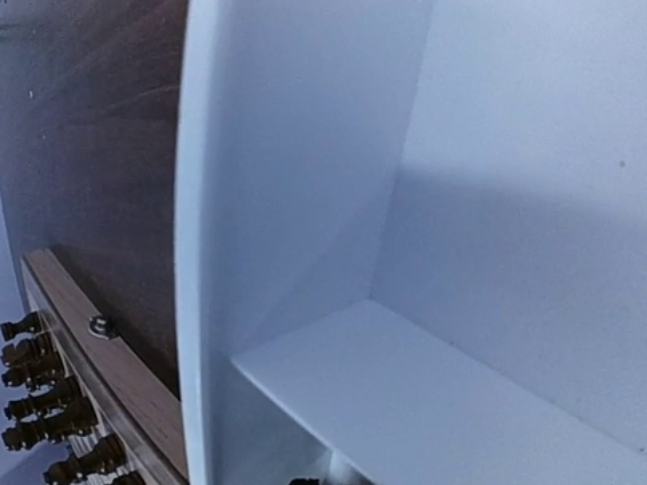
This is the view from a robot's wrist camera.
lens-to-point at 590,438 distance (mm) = 56
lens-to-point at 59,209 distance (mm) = 260
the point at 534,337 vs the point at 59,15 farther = point at 59,15
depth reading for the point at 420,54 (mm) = 66
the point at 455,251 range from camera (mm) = 70
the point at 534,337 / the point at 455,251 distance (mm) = 19
